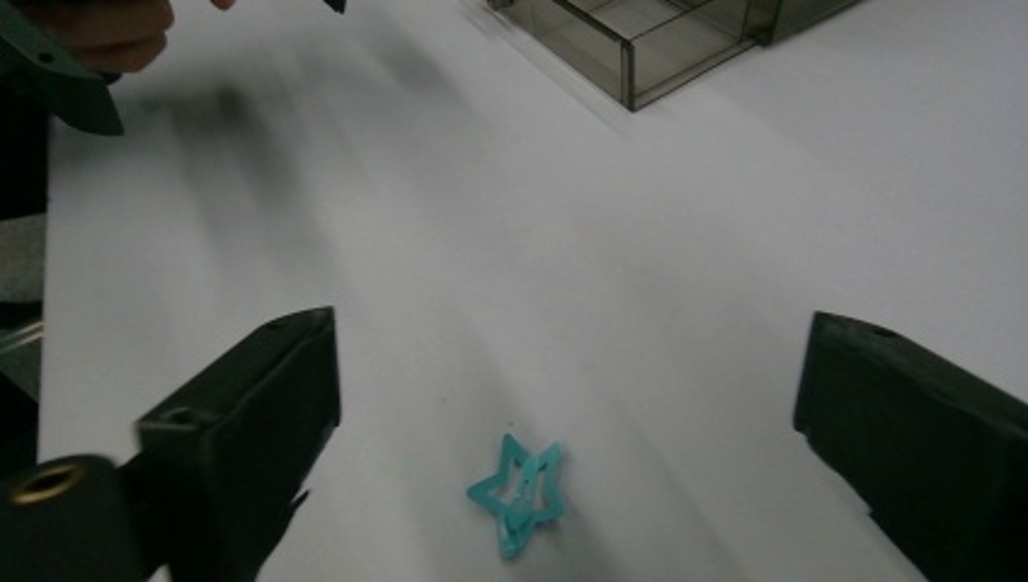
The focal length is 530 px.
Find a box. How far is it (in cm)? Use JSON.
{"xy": [660, 49], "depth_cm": 21.2}
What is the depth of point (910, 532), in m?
0.07
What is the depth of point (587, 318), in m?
0.17
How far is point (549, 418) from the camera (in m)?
0.15
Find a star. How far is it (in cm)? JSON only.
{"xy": [520, 495], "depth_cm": 13.8}
